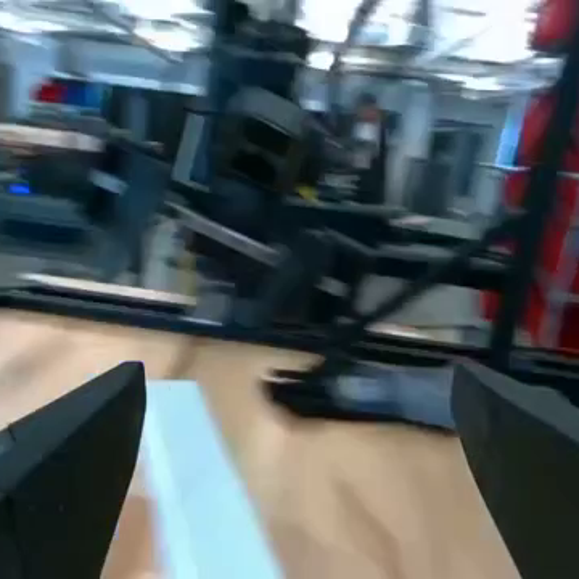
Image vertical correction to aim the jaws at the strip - Down.
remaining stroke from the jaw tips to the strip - 274 mm.
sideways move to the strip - 64 mm left.
